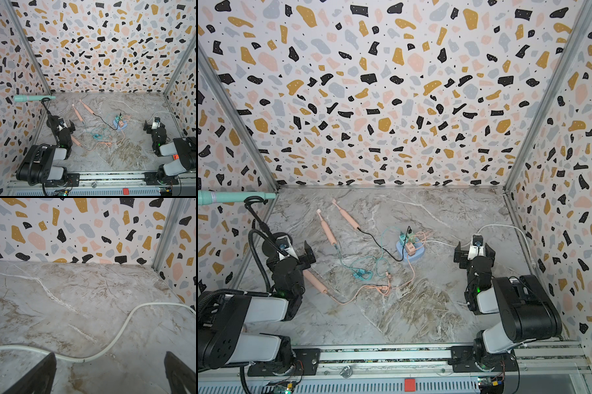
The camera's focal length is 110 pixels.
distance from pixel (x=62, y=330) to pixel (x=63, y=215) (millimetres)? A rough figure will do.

367 millimetres

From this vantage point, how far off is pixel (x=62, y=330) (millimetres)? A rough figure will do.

222 millimetres

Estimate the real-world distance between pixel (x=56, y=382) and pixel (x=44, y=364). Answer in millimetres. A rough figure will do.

103 millimetres

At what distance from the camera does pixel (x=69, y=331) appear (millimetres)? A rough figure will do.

221 millimetres

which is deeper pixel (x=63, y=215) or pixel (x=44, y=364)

pixel (x=63, y=215)

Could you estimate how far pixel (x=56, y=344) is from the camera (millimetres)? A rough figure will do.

201 millimetres

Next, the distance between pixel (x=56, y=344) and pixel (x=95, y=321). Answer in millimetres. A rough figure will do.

81 millimetres

